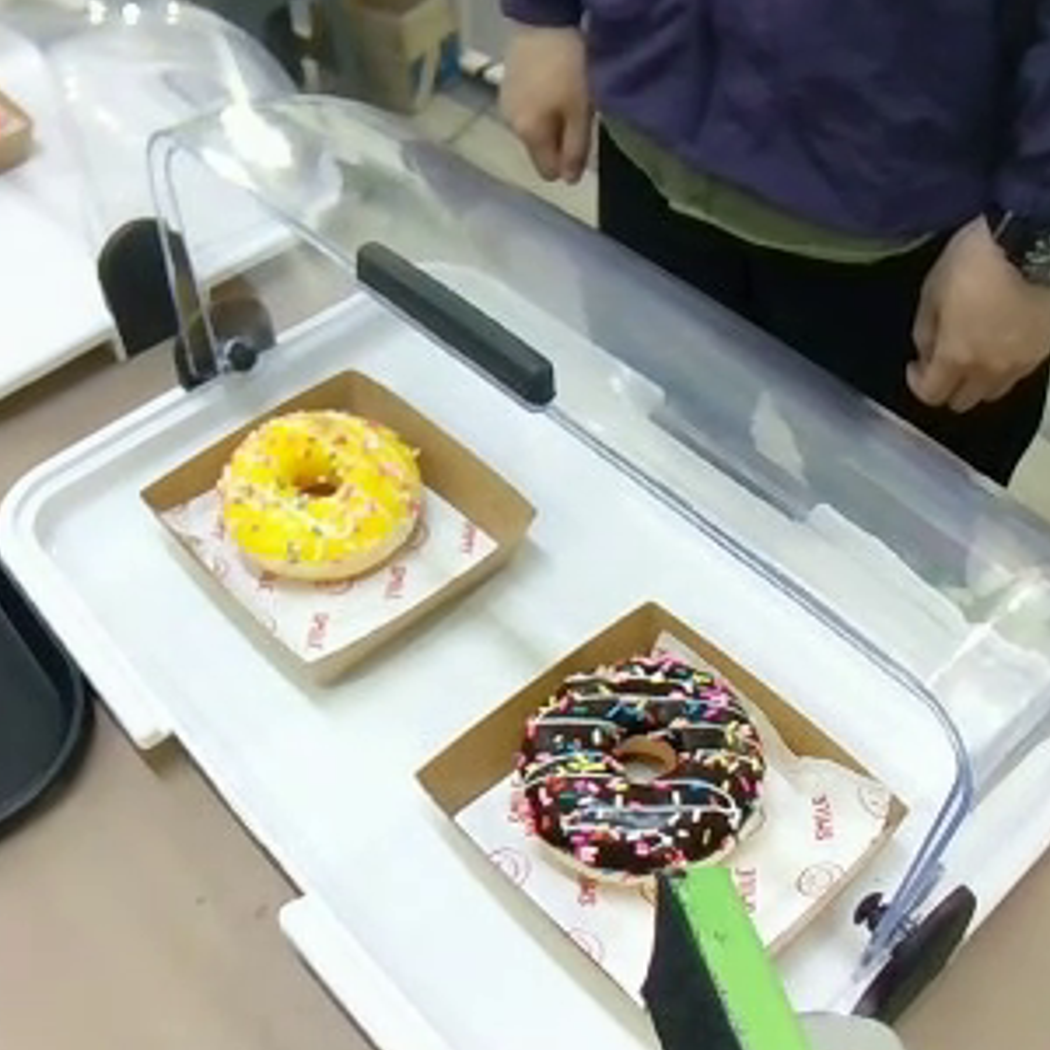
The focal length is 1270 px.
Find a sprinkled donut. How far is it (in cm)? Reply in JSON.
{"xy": [645, 757], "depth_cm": 45.8}
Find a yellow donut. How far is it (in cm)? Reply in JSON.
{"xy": [316, 491], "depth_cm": 58.8}
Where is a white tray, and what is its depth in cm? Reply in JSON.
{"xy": [519, 1044], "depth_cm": 42.1}
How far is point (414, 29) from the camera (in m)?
2.352
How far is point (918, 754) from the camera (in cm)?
47.9
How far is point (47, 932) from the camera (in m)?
0.476
